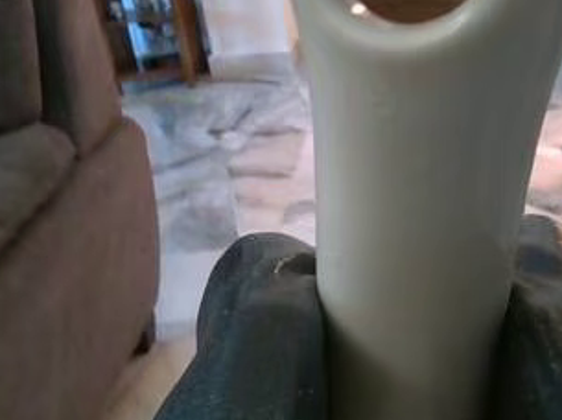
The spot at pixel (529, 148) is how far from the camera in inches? Its depth is about 2.7 in.
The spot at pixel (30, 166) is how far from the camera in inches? Its depth is about 39.9 in.
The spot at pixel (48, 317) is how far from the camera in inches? Its depth is about 39.3 in.
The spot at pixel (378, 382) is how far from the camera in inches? Its depth is about 3.1 in.
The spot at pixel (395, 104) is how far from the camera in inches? Its depth is about 2.5 in.
